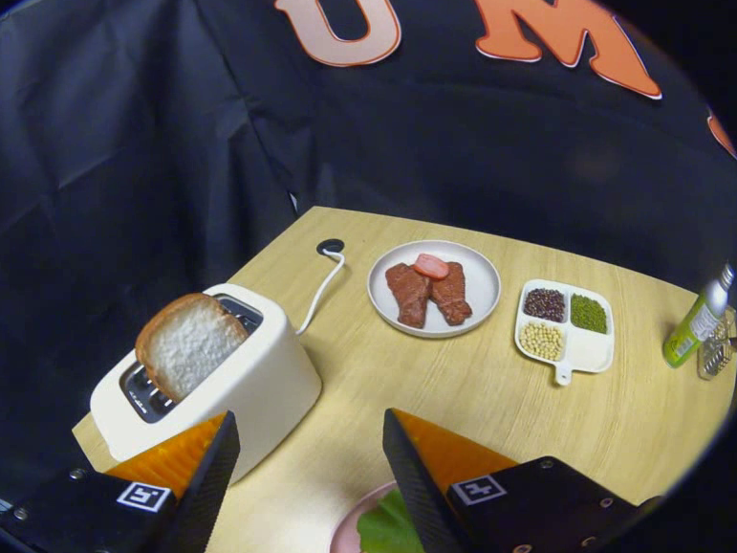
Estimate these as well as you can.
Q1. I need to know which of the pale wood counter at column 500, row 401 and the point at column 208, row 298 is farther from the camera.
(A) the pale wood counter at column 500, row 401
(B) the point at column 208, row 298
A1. A

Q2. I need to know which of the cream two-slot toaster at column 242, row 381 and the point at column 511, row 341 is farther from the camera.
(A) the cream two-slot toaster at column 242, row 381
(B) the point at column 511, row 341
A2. B

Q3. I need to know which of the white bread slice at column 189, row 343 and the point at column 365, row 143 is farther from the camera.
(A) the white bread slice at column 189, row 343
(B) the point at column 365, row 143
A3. B

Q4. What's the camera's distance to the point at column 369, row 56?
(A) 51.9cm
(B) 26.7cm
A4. A

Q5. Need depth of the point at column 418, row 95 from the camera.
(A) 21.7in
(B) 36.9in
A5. A

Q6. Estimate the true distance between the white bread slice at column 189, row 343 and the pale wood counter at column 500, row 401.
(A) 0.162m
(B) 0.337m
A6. B

